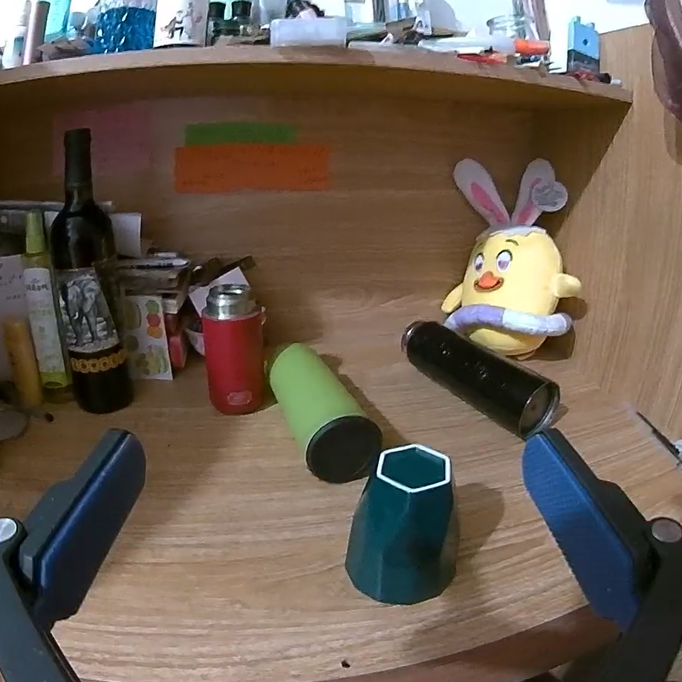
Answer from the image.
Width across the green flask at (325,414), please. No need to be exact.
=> 6 cm
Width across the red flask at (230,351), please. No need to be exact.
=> 6 cm
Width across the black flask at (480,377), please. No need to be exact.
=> 6 cm
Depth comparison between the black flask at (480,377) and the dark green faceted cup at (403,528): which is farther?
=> the black flask
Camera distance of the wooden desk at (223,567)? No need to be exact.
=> 27 cm
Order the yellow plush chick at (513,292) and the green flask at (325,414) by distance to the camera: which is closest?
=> the green flask
